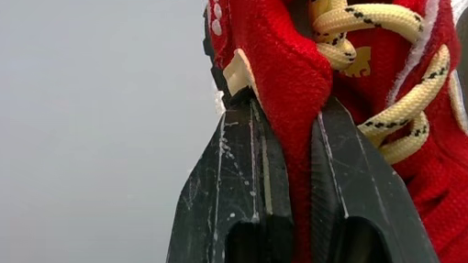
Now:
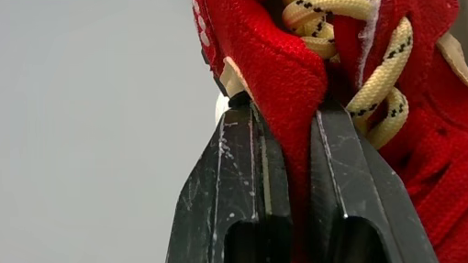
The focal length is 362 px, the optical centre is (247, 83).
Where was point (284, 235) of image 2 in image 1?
on the gripper
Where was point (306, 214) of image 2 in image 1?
on the gripper
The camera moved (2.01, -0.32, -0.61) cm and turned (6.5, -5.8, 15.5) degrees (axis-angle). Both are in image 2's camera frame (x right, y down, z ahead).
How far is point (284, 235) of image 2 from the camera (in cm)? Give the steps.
In image 1: it moves with the camera, so can't triangulate
Depth by eye ≈ 6.2 cm
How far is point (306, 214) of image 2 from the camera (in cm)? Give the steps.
In image 1: it moves with the camera, so can't triangulate
Depth by eye ≈ 7.5 cm
